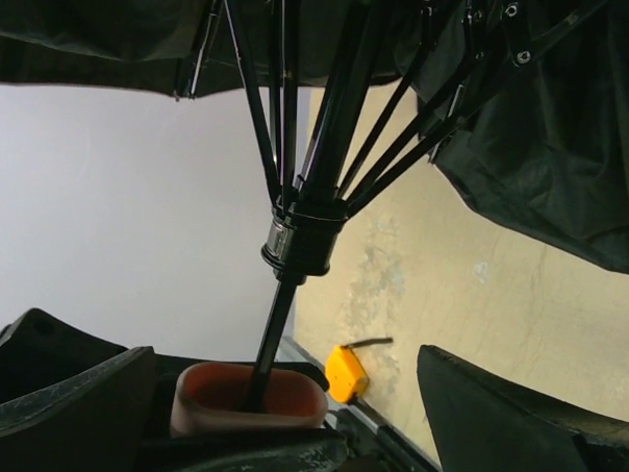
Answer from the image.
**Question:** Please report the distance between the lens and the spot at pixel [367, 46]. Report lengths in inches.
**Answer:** 5.1 inches.

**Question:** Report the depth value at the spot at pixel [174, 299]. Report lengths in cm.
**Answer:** Around 62.0 centimetres.

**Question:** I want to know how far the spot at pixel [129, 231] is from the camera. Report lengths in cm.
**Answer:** About 58.0 centimetres.

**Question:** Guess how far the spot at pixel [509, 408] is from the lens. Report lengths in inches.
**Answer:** Depth: 3.5 inches.

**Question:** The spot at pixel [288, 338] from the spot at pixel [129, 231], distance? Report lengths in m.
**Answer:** Close to 0.285 metres.

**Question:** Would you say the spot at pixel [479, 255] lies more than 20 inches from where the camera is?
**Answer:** Nope.

